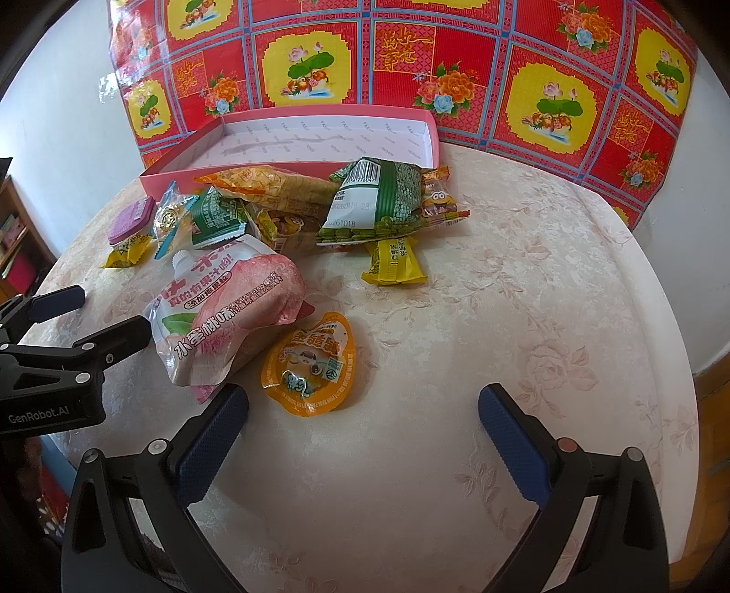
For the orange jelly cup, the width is 4 cm.
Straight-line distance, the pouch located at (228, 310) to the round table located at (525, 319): 14 cm.
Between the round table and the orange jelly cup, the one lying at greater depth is the round table.
